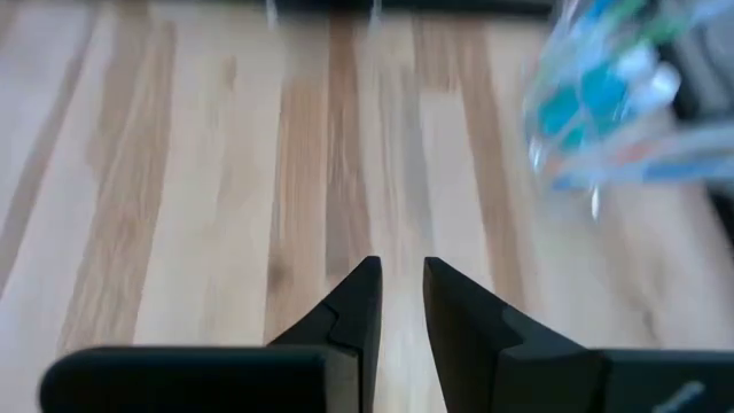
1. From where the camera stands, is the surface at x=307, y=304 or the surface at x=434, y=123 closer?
surface at x=307, y=304
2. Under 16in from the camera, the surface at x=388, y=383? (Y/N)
Y
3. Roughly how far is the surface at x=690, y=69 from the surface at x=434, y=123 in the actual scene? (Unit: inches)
11.4
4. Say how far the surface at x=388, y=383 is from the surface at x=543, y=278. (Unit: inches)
5.9
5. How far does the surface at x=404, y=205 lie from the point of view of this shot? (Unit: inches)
12.4
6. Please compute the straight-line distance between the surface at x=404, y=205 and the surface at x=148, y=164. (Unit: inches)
8.4
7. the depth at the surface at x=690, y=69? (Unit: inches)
15.4
